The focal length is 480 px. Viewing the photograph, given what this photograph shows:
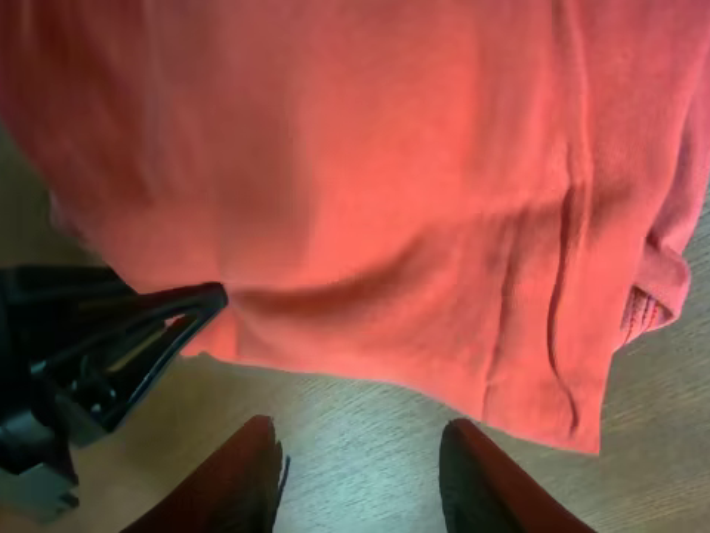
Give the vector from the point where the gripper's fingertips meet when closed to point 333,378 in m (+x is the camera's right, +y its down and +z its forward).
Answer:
(-0.012, 0.025, 0.160)

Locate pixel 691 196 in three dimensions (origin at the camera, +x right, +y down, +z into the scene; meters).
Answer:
(0.117, -0.024, 0.165)

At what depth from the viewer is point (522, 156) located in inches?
6.88

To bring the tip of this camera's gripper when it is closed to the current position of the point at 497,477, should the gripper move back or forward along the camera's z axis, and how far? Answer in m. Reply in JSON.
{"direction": "back", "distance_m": 0.028}

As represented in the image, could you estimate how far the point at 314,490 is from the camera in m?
0.30

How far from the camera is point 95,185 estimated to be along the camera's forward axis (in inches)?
7.86

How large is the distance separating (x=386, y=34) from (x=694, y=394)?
0.19m

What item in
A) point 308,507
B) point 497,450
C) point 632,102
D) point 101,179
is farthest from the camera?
point 308,507

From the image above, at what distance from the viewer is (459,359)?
218 mm

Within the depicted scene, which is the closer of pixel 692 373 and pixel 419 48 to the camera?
pixel 419 48

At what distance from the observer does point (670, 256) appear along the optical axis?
0.574 feet

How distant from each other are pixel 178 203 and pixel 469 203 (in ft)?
0.40

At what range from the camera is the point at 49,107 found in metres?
0.19

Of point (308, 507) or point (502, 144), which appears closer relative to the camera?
point (502, 144)

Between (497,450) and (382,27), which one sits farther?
(382,27)

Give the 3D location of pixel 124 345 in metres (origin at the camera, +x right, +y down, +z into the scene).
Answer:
(-0.093, 0.032, 0.194)

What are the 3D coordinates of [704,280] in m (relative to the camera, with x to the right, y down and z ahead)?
(0.132, 0.005, 0.179)

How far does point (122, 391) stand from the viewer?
8.13 inches

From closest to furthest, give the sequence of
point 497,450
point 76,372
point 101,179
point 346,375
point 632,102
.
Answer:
point 497,450, point 632,102, point 76,372, point 101,179, point 346,375

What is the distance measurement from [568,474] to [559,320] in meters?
0.10

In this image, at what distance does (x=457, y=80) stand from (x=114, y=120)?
0.14 metres

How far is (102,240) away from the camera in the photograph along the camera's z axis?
205 mm

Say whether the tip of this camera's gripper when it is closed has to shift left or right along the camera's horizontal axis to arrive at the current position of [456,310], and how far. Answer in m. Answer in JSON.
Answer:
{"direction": "right", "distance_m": 0.044}

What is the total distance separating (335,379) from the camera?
255mm

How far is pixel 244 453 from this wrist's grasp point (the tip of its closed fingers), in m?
0.03

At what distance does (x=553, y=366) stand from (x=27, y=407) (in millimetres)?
200

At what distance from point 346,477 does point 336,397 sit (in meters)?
0.06
